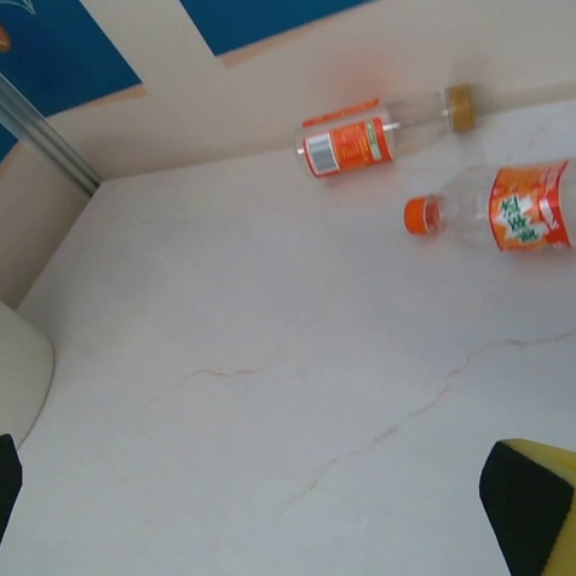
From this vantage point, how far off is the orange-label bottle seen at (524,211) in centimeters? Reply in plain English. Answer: In camera coordinates, the orange-label bottle seen at (524,211) has a depth of 29.8 cm.
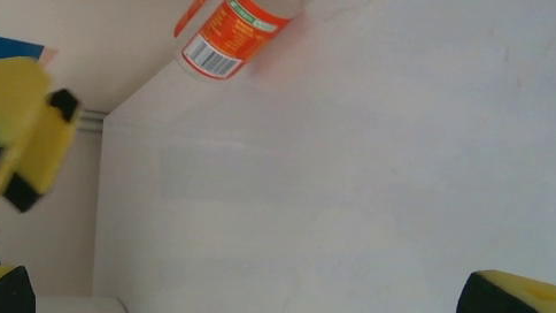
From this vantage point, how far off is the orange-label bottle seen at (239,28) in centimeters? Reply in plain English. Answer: In camera coordinates, the orange-label bottle seen at (239,28) has a depth of 28.8 cm.
